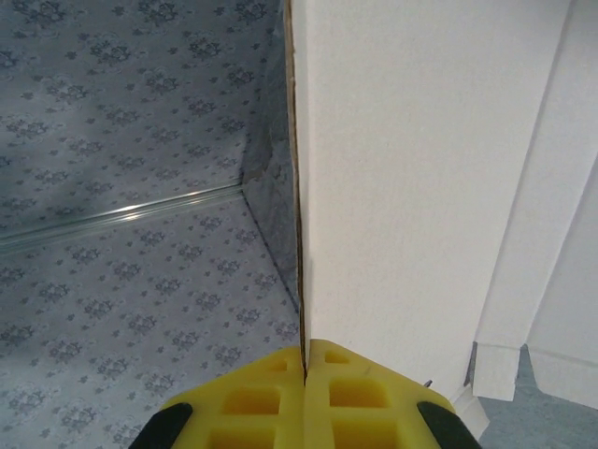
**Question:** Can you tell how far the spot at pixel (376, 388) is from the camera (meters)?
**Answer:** About 0.070m.

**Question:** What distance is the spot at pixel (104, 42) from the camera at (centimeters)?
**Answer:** About 47.2cm from the camera.

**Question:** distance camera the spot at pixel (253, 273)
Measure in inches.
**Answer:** It's roughly 31.7in from the lens.

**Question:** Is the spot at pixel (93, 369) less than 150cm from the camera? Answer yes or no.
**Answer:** Yes.

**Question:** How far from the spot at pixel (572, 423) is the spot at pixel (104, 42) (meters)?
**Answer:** Best guess: 0.645m.

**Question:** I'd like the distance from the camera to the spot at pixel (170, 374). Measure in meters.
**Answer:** Estimated at 0.664m.

